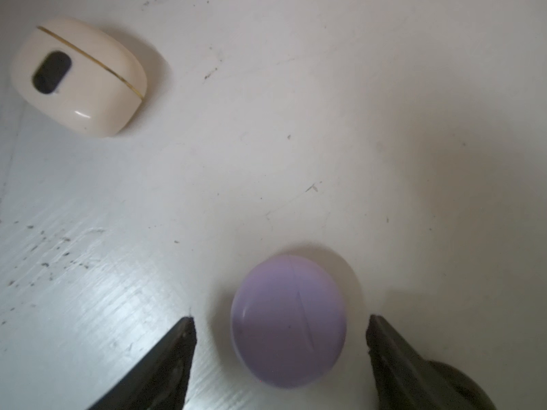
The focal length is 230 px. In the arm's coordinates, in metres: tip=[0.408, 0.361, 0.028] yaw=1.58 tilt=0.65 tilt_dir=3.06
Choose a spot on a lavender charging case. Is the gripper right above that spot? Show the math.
Lavender charging case: at (290, 330)
Where the gripper would land: (278, 330)
Offset right in the picture ≈ 0.005 m
Offset up in the picture ≈ 0.001 m
Picture right, in the arm's axes = (cos(yaw), sin(yaw)) = (cos(1.58), sin(1.58)) = (-0.009, 1.000)
Picture up, in the arm's axes = (-sin(yaw), cos(yaw)) = (-1.000, -0.009)
Move = offset right * picture right + offset up * picture up = 0.005 * (-0.009, 1.000) + 0.001 * (-1.000, -0.009) = (-0.001, 0.005) m
Target = tip + move = (0.408, 0.361) + (-0.001, 0.005) = (0.407, 0.366) m
Length of the move = sqrt((-0.001)^2 + 0.005^2) = 0.005 m
Lined up (within 0.02 m)? 0.005 < 0.02, so yes
